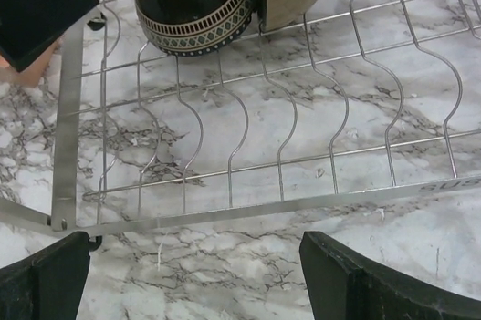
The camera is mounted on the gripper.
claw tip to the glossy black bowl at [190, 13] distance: 8 inches
